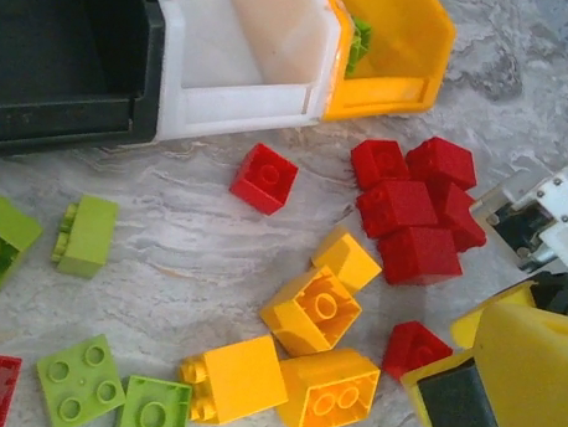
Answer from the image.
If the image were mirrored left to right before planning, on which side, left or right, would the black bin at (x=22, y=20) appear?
right
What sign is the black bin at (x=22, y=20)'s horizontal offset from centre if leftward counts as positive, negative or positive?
positive
